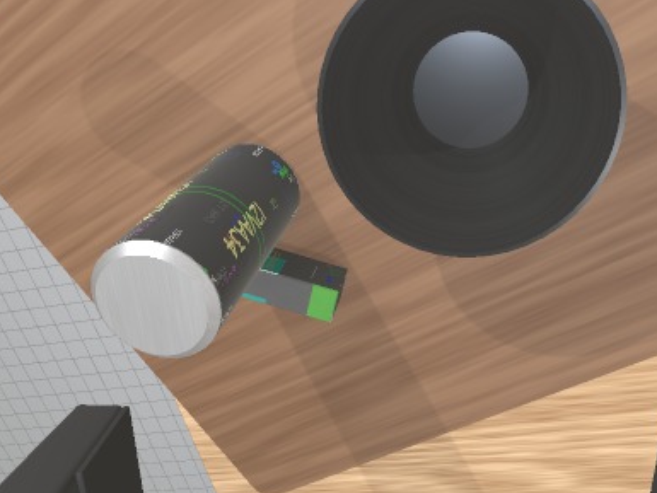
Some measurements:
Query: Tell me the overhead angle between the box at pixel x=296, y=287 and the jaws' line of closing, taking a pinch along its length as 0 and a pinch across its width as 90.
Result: 14°.
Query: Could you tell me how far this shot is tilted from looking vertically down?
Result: 28°.
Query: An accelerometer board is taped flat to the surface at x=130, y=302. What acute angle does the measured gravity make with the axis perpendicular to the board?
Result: 0°.
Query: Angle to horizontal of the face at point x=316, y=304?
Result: 0°.
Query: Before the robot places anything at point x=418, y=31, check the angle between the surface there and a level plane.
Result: 54°.
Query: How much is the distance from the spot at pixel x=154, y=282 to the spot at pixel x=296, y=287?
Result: 12 centimetres.
